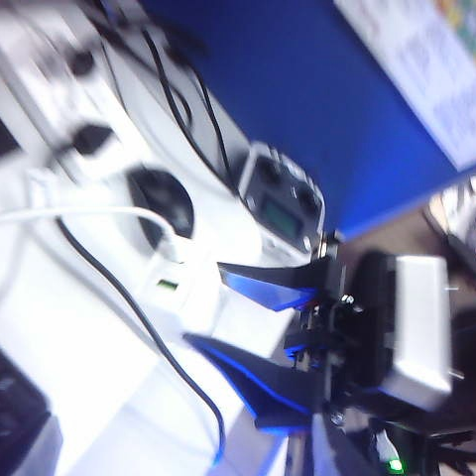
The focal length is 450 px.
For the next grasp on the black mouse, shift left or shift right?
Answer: Left.
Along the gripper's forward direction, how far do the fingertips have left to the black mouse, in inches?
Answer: 14.9 in.
